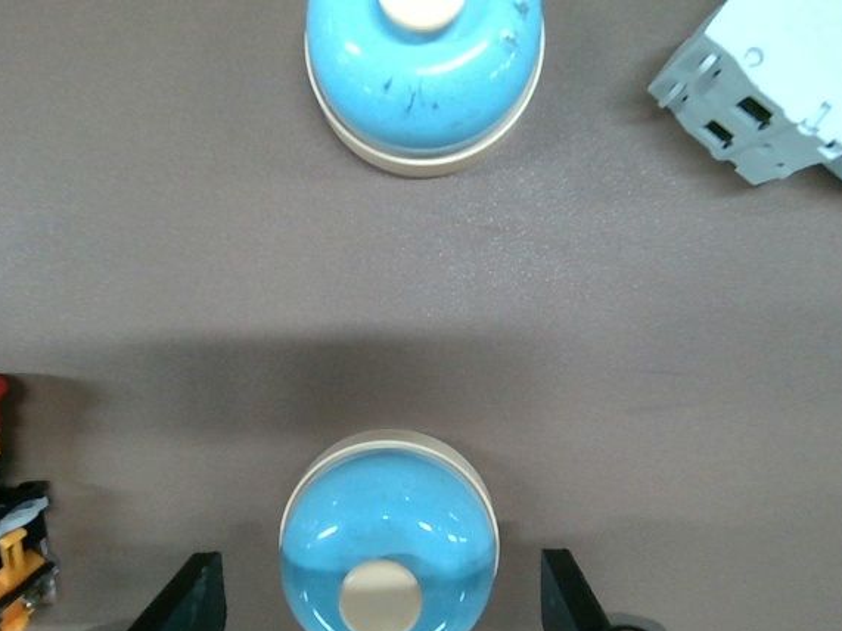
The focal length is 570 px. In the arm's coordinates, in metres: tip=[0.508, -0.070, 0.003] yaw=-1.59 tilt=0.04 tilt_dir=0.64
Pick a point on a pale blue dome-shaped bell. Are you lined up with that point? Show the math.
Pale blue dome-shaped bell: at (388, 544)
Where the gripper would land: (381, 563)
Gap right in the image ≈ 0.004 m
Gap up in the image ≈ 0.015 m
Image right, in the arm's axes = (cos(yaw), sin(yaw)) = (cos(-1.59), sin(-1.59)) = (-0.019, -1.000)
Image up, in the arm's axes = (-sin(yaw), cos(yaw)) = (1.000, -0.019)
Move = gap right × image right + gap up × image up = 0.004 × (-0.019, -1.000) + 0.015 × (1.000, -0.019) = (0.015, -0.004) m
Goal = tip + move = (0.508, -0.070) + (0.015, -0.004) = (0.523, -0.074) m
Length of the move = √(0.015² + (-0.004)²) = 0.016 m
Lined up (within 0.02 m)? 0.016 < 0.02, so yes
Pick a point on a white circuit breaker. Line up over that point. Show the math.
White circuit breaker: at (777, 84)
Where the gripper would land: (381, 563)
Gap right in the image ≈ 0.093 m
Gap up in the image ≈ 0.123 m
Image right, in the arm's axes = (cos(yaw), sin(yaw)) = (cos(-1.59), sin(-1.59)) = (-0.019, -1.000)
Image up, in the arm's axes = (-sin(yaw), cos(yaw)) = (1.000, -0.019)
Move = gap right × image right + gap up × image up = 0.093 × (-0.019, -1.000) + 0.123 × (1.000, -0.019) = (0.121, -0.095) m
Goal = tip + move = (0.508, -0.070) + (0.121, -0.095) = (0.629, -0.165) m
Length of the move = √(0.121² + (-0.095)²) = 0.154 m
Lined up before moving (within 0.02 m)? 0.154 ≥ 0.02, so no
